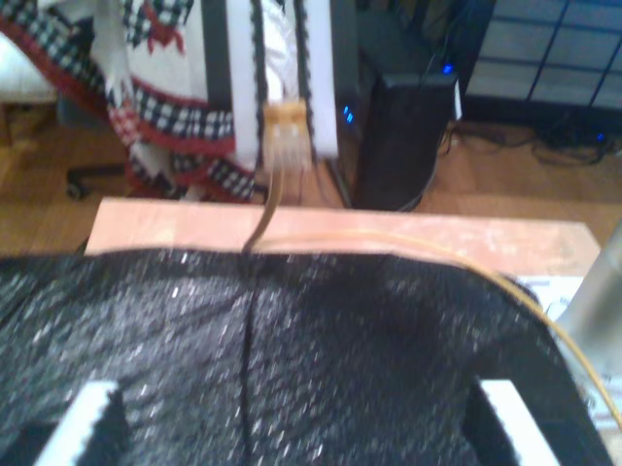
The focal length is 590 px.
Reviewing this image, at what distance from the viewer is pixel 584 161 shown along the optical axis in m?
2.278

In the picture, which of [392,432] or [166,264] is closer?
[392,432]

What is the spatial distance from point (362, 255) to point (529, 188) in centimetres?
170.8

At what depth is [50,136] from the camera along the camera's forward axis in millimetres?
1918

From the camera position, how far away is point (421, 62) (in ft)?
5.374

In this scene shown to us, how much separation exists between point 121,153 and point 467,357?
5.403 ft

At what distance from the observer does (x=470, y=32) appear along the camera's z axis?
199.0cm

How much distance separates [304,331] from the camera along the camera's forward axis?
480 mm

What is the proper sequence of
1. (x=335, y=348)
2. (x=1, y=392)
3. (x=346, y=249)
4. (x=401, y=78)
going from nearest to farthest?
(x=1, y=392)
(x=335, y=348)
(x=346, y=249)
(x=401, y=78)

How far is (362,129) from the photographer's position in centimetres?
171.1

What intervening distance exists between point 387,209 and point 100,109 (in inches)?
37.82

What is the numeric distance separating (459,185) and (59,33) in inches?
55.98

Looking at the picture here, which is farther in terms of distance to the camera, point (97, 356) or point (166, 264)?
point (166, 264)

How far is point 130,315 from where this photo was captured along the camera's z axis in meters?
0.471

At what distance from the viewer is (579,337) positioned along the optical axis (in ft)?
1.910

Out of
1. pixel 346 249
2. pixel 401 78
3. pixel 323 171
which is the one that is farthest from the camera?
pixel 323 171

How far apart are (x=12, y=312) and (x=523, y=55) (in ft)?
6.622

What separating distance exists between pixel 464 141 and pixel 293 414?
200.3 cm

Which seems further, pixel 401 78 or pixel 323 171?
pixel 323 171

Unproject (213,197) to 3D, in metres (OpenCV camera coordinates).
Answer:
(-0.213, -0.086, 1.276)

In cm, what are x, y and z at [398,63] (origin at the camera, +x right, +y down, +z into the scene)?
(23.6, -47.2, 161.5)

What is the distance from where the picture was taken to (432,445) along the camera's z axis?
0.410 metres

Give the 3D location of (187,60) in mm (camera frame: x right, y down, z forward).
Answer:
(-202, -285, 962)
